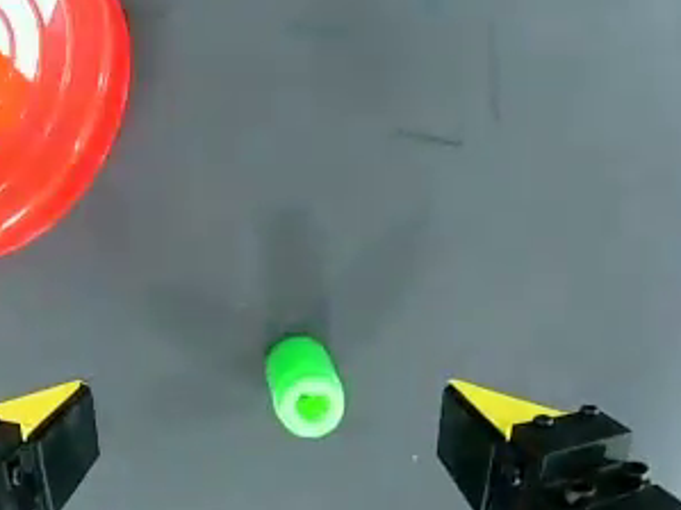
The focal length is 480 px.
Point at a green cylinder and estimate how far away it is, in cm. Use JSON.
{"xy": [304, 383], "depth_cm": 15.7}
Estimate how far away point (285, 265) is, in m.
0.210
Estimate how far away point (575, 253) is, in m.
0.221
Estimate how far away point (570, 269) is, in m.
0.220
